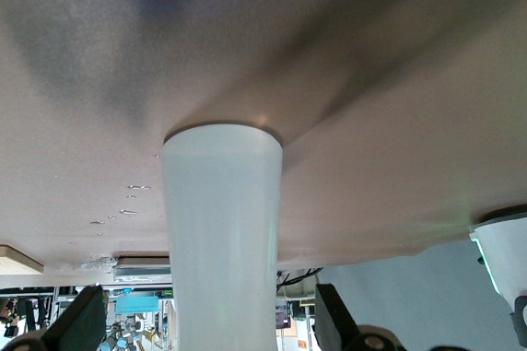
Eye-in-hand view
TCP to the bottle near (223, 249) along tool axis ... 0.9 centimeters
